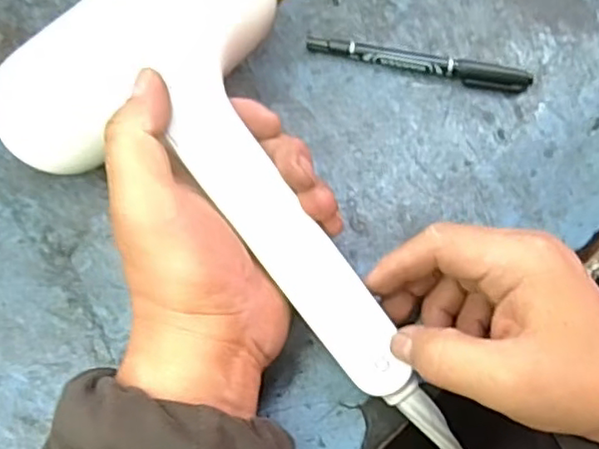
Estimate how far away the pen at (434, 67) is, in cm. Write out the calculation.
Opposite edges: (306, 46), (531, 84)
Physical size parallel to the image plane ~ 13.9 cm
Size in the image = sqrt((531 - 306)**2 + (84 - 46)**2) = 228 px
Focal length ~ 650 px
Distance = focal length * physical size / size in the image = 650 * 13.9 / 228 = 39.6 cm
